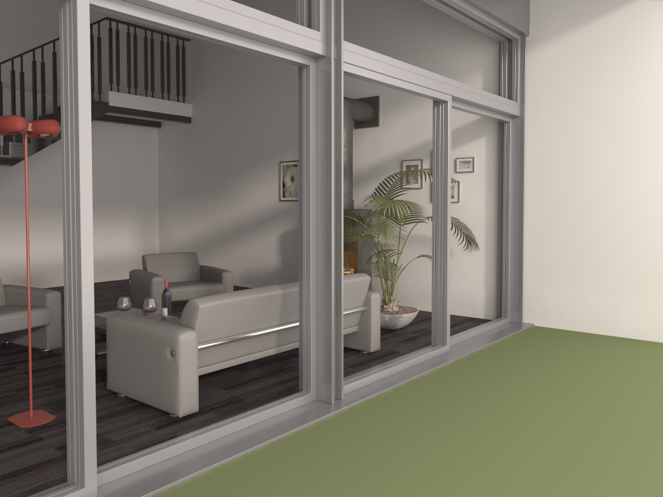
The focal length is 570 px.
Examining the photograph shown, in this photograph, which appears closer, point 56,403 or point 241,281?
point 56,403

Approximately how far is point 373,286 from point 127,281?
178 inches

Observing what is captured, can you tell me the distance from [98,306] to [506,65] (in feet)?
18.6

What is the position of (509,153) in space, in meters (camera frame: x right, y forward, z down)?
(1.88, 6.08, -0.77)

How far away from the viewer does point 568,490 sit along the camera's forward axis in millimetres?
2589

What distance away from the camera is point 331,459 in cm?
291

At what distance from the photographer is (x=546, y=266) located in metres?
6.02

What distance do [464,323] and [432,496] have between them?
384 centimetres

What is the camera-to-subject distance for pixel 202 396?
3.86 metres

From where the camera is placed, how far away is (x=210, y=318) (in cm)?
359

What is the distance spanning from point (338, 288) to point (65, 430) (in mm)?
1795

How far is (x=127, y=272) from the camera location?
10.0 m

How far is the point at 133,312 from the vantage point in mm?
5022

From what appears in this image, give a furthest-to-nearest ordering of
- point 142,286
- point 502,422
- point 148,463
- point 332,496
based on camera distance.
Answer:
1. point 142,286
2. point 502,422
3. point 148,463
4. point 332,496

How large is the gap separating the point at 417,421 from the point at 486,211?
3513mm

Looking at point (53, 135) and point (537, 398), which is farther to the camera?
point (537, 398)

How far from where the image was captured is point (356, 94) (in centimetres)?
753

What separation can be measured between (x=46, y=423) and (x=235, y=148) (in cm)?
617

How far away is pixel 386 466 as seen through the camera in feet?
9.27

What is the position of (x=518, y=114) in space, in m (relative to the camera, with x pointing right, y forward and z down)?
(1.97, 6.02, -1.17)

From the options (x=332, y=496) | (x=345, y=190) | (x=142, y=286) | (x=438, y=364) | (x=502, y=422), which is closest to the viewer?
(x=332, y=496)

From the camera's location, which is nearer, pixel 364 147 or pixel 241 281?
pixel 364 147

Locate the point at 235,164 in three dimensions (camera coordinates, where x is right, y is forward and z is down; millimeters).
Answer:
(-1510, 9073, -985)
